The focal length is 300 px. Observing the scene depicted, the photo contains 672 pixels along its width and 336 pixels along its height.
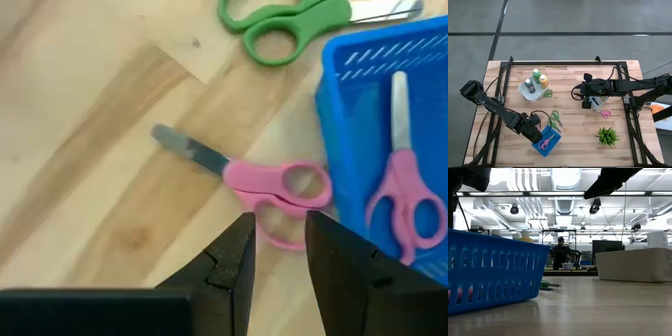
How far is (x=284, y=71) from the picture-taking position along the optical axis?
185 mm

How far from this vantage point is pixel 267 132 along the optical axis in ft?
0.62

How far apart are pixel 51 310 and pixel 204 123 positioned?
0.510ft

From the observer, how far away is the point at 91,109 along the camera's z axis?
0.603ft

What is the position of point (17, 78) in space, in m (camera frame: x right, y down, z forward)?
(-0.115, -0.051, 0.181)

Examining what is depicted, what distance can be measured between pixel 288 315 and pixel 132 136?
0.504ft

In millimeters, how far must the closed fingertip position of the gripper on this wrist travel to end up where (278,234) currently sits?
90

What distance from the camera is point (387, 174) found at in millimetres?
186

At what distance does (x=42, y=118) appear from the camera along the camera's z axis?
183mm

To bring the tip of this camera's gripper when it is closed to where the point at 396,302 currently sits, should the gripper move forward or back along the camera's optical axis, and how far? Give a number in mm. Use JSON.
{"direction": "back", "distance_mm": 60}

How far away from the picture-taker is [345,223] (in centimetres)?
16.3

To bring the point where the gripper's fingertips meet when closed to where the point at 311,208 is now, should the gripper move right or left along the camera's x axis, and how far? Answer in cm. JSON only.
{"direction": "right", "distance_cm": 3.6}

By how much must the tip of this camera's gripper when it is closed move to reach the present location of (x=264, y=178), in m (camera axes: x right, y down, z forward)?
(0.004, -0.013, 0.077)

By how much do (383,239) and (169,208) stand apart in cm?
14.3

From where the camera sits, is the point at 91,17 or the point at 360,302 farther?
the point at 91,17

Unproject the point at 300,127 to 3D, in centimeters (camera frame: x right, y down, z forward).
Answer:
(4.8, -2.6, 18.8)

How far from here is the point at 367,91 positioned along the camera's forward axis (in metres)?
0.19

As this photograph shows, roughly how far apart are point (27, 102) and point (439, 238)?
0.881ft

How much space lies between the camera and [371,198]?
0.627 feet

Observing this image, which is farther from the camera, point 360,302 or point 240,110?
point 240,110

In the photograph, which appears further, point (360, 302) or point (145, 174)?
point (145, 174)

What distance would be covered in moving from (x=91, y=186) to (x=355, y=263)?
16.4 cm

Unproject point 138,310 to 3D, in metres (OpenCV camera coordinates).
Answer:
(-0.010, 0.017, 0.036)

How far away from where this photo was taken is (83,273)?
0.19 metres

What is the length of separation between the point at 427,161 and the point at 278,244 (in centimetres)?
11.6
